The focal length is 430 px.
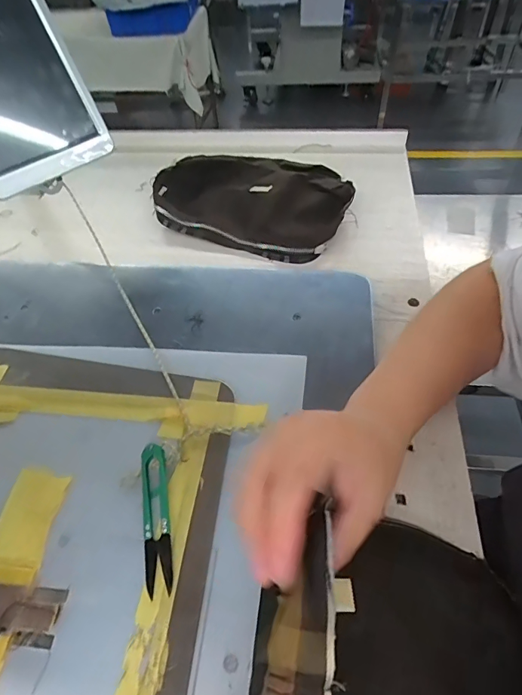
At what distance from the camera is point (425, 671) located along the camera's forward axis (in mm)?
256

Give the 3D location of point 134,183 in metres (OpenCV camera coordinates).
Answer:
(-0.196, -0.255, 0.660)

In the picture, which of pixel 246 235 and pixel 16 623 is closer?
pixel 16 623

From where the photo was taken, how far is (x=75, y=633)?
283 millimetres

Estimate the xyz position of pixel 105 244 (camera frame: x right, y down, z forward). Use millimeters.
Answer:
(-199, -132, 546)

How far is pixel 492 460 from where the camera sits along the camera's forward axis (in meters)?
0.889

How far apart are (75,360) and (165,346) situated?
0.088 metres

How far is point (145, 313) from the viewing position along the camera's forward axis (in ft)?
1.498

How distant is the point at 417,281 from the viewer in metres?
0.485

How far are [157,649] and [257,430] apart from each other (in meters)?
0.162

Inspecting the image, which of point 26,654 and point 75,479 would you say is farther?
point 75,479

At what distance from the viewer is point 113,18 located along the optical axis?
1.962m

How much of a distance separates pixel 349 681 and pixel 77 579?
192 millimetres

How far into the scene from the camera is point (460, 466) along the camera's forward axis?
34.4cm

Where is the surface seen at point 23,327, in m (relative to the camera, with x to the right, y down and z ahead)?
(-0.254, -0.021, 0.454)

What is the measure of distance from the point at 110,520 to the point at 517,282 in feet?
1.165

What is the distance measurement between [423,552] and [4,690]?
285 mm

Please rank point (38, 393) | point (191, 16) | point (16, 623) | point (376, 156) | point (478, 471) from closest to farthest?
point (16, 623)
point (38, 393)
point (376, 156)
point (478, 471)
point (191, 16)

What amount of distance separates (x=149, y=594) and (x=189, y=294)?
0.290m

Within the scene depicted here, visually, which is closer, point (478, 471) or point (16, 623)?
point (16, 623)

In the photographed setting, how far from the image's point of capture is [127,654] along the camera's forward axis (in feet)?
0.900

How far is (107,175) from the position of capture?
0.713m

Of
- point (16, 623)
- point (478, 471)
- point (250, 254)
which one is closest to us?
point (16, 623)
